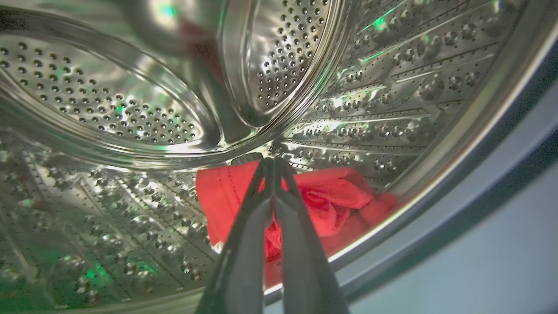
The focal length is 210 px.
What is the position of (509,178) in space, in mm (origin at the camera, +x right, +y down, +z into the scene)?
(138, 16, 120)

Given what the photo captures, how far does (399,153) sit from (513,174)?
0.370ft

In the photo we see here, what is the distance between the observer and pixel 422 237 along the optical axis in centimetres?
15.4

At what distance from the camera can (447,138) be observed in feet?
0.550

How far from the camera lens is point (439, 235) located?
0.146 metres

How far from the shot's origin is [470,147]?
0.146 meters

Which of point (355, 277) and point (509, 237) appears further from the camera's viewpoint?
point (355, 277)

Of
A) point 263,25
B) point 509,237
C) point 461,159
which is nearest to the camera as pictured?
point 509,237

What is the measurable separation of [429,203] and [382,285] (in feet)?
0.236

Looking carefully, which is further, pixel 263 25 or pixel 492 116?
pixel 263 25

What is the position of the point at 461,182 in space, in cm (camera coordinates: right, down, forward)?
(12.8, 2.1, 14.6)

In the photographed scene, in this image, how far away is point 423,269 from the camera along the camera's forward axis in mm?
146

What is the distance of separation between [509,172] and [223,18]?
1.132 ft

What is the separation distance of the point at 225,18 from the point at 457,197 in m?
0.338

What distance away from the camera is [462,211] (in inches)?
5.49

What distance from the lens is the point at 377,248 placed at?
0.562ft

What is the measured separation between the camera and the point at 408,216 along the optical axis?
0.553ft

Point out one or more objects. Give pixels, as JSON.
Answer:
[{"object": "drum", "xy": [131, 109]}]
